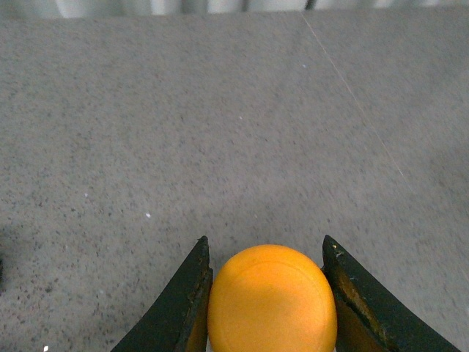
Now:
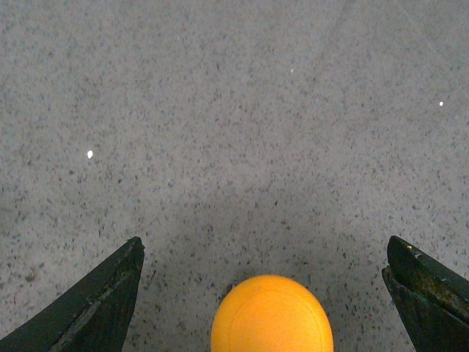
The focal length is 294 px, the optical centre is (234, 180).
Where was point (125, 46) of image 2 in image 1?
[108, 104]
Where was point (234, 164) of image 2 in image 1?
[195, 196]
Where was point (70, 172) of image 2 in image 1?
[72, 210]
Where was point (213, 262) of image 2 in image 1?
hidden
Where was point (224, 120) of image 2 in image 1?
[187, 162]
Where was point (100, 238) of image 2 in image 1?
[97, 258]
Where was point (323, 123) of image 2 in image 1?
[263, 159]
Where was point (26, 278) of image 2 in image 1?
[46, 290]
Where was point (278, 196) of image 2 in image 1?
[228, 217]
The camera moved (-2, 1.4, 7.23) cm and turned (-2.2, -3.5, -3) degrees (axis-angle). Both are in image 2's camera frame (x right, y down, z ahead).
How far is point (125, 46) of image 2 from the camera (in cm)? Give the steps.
Same point in image 1: (108, 104)
Lens distortion: small
With the camera's turn undone = (108, 104) rotated by (2.2, 3.5, 3) degrees = (132, 88)
Shift in y = 88 − 46 = 42 px
Pixels from centre = 88 − 180 = -92 px
Depth = (focal length × move down − pixels from centre × move ahead) / shift = (294 × 1.4 − (-92) × 7.23) / 42 = (411.6 − (-665.16)) / 42 = 1076.76 / 42 = 25.6 cm
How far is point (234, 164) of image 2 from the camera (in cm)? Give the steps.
Same point in image 1: (195, 196)
Lens distortion: small
With the camera's turn undone = (195, 196) rotated by (2.2, 3.5, 3) degrees = (213, 183)
Shift in x = 213 − 234 = -21 px
Pixels from centre = 213 − 234 = -21 px
Depth = (focal length × move right − pixels from centre × move ahead) / shift = (294 × (-2) − (-21) × 7.23) / (-21) = (-588 − (-151.83)) / (-21) = -436.17 / (-21) = 20.8 cm
